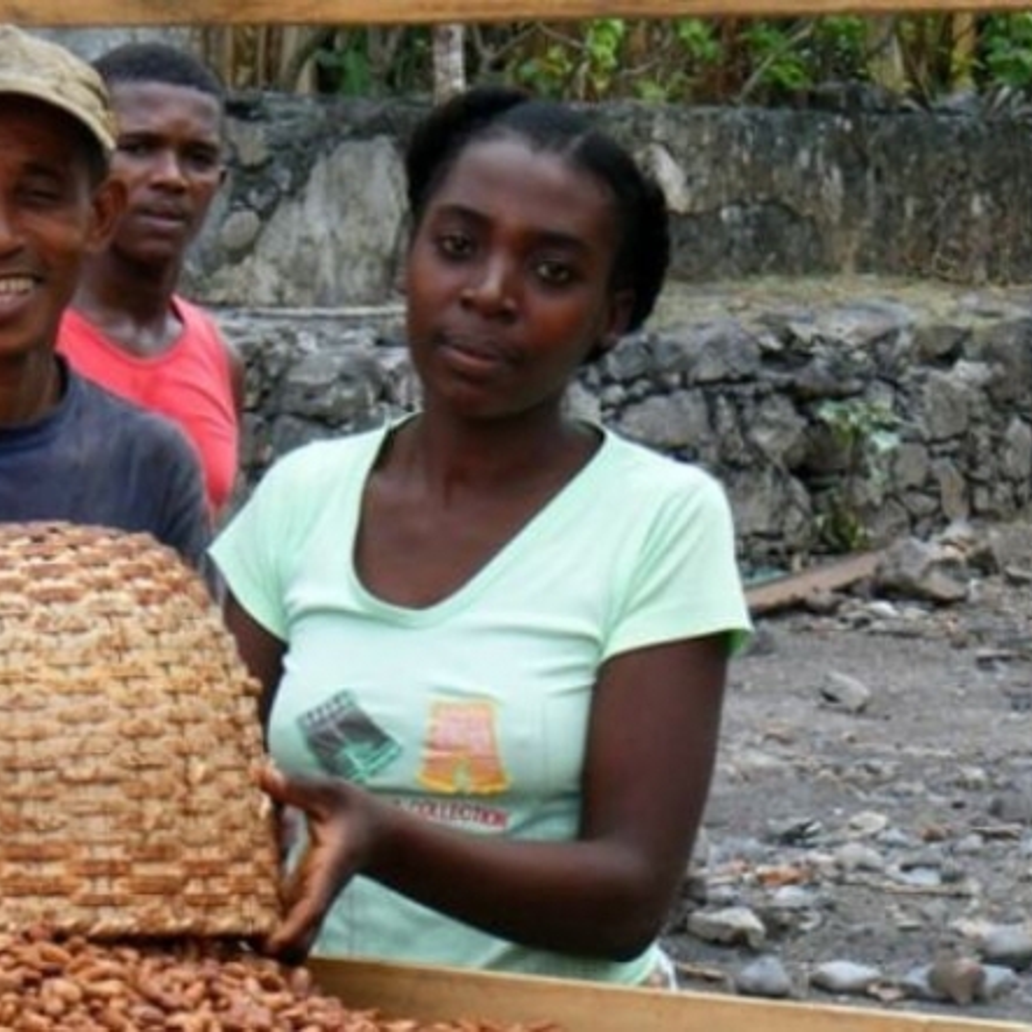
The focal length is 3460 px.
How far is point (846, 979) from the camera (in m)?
6.35
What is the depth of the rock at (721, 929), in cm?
665.6
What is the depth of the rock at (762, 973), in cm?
634.2
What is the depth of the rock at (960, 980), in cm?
617.2
